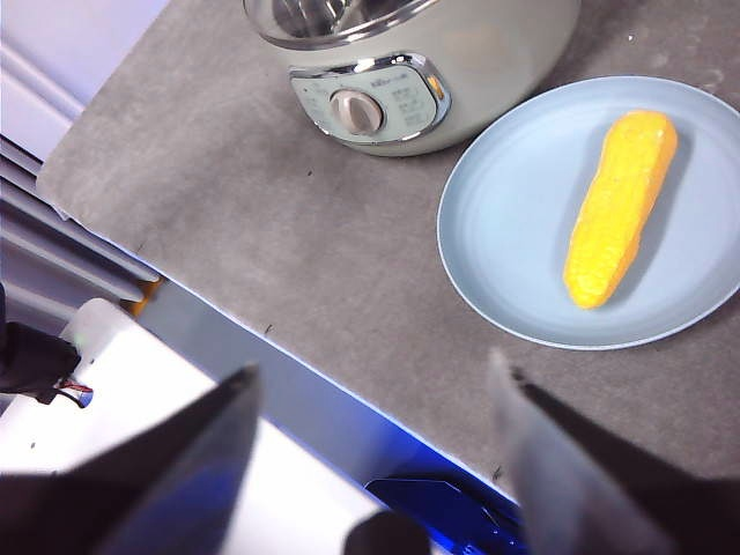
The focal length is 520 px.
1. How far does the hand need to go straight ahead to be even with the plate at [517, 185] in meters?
0.263 m
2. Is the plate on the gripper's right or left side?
right
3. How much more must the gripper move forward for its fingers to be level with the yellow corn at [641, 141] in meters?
0.207 m
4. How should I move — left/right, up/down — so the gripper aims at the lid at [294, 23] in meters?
0.064 m left, 0.107 m up
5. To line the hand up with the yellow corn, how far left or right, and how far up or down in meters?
0.158 m right, 0.034 m up
